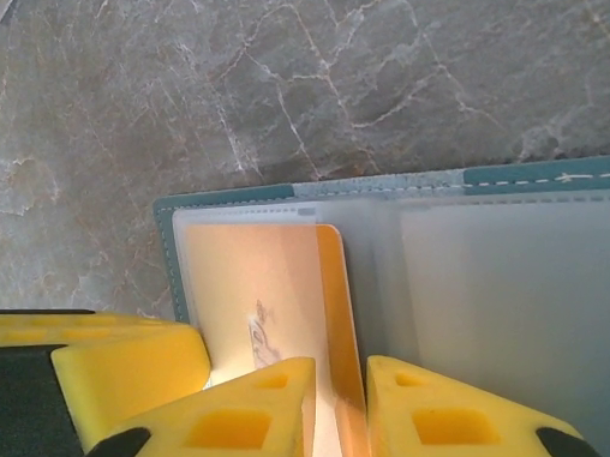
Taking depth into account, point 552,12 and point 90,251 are 180 mm apart.
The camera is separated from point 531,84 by 70 mm.
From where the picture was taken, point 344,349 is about 101 mm away.
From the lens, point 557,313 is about 73 mm away.
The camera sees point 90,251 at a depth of 192 mm.
